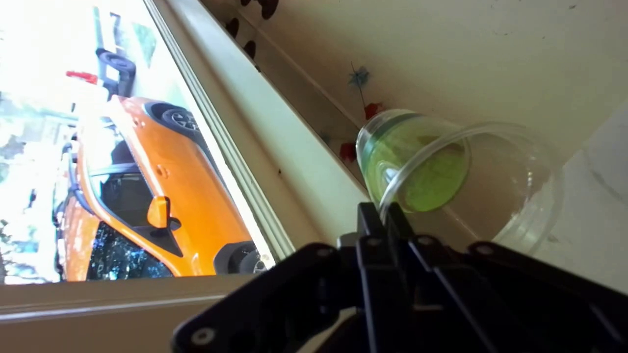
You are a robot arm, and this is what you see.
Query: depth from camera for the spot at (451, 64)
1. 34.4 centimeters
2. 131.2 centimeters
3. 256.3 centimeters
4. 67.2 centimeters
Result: 4
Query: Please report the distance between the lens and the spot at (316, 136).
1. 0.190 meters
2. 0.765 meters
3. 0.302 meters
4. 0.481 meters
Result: 4
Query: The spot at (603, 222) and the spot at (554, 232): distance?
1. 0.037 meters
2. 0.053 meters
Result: 1
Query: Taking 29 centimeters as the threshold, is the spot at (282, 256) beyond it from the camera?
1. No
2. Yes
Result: 2
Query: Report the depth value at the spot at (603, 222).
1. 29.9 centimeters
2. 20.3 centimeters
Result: 1
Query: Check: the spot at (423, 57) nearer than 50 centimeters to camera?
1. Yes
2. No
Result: 2
